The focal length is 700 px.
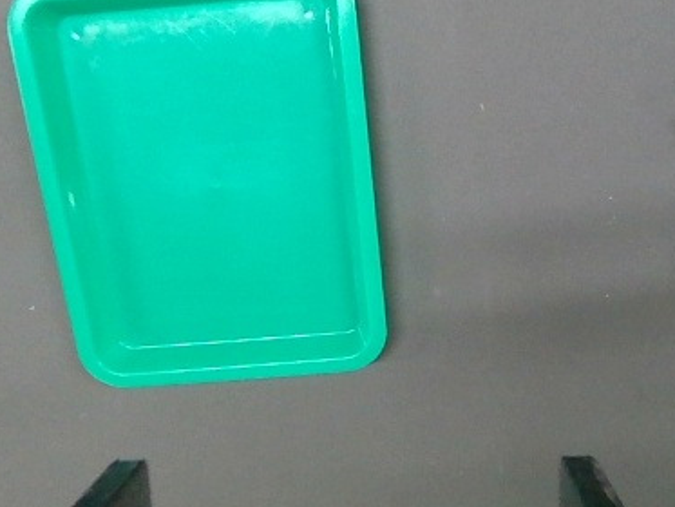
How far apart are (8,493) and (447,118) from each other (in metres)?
0.544

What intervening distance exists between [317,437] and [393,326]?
130 millimetres

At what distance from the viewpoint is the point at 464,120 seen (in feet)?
1.841

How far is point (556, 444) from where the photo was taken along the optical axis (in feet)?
2.083

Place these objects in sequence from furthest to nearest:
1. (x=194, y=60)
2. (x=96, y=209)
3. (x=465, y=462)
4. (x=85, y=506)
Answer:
(x=465, y=462)
(x=96, y=209)
(x=194, y=60)
(x=85, y=506)

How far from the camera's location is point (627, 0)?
0.523m

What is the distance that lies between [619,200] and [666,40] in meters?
0.132

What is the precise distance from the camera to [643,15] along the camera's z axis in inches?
20.66

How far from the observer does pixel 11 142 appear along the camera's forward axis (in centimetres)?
60.2

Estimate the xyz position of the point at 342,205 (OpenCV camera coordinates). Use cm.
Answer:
(0.6, -4.0, 58.9)

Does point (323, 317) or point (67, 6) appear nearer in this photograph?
point (67, 6)

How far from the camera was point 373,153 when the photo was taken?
0.575 meters

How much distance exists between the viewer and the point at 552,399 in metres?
0.622

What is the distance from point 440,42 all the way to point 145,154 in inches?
10.16

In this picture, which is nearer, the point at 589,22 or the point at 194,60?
the point at 589,22

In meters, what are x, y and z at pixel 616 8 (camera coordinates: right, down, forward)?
(0.218, -0.192, 0.525)

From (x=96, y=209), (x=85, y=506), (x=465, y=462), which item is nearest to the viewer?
(x=85, y=506)

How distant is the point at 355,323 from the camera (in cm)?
61.5

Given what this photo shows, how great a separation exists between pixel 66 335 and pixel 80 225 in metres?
0.112

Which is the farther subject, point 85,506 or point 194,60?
point 194,60

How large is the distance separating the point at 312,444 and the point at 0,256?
1.049 feet

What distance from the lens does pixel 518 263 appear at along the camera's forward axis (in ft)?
1.937

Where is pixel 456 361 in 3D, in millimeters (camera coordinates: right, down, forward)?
(107, 96, 621)
